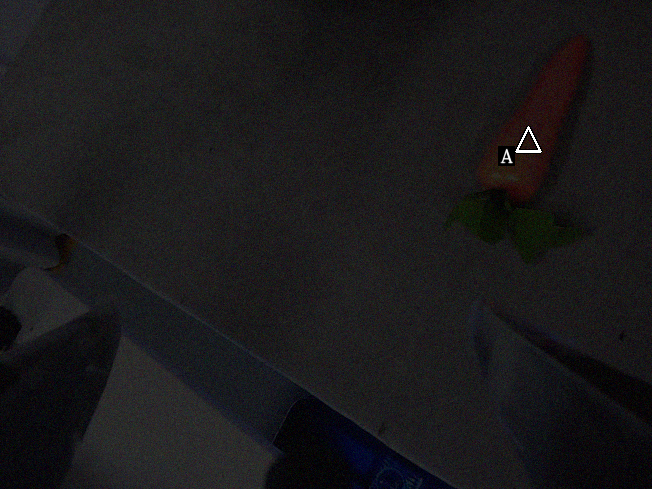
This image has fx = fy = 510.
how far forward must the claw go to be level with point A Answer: The fingertips would come level with point A after a forward move of 22.6 centimeters.
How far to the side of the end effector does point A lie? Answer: Compared with the fingertips, point A sits off to the side by 15.5 centimeters right.
